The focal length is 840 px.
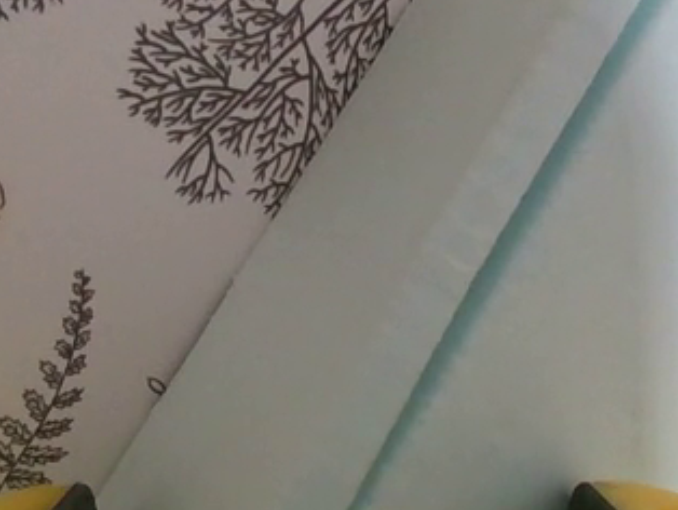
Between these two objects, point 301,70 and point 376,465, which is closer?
point 376,465

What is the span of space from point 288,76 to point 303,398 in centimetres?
4.7

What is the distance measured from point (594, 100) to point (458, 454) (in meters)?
0.038

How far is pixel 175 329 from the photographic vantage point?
11.0 cm

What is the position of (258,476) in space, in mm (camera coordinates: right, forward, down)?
(-8, 81, 21)

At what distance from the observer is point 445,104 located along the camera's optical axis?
9.1 centimetres

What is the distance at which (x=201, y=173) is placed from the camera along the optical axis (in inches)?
4.24

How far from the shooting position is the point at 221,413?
0.093 metres

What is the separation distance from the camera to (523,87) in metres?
0.081

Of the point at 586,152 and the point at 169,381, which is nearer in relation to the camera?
the point at 586,152

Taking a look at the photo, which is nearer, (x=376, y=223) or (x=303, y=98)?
(x=376, y=223)

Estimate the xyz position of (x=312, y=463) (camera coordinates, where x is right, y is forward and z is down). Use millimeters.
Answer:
(-2, 77, 19)

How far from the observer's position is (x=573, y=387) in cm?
9.0

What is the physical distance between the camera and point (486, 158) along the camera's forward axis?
8.1cm

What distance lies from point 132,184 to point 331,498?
47 mm

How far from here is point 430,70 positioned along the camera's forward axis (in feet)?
0.322

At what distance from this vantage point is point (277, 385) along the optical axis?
0.285 feet

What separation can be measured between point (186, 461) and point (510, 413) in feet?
0.116

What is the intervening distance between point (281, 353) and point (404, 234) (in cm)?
1.9

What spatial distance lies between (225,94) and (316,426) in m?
0.048

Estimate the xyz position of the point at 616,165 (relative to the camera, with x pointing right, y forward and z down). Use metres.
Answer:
(0.028, 0.087, -0.009)
